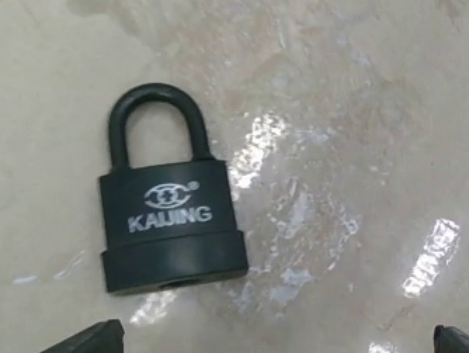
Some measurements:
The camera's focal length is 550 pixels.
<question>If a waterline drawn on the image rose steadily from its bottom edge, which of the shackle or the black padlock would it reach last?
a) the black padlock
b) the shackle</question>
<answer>b)</answer>
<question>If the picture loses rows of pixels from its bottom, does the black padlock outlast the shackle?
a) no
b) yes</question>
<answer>a)</answer>
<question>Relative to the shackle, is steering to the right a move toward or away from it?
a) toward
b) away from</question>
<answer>b)</answer>
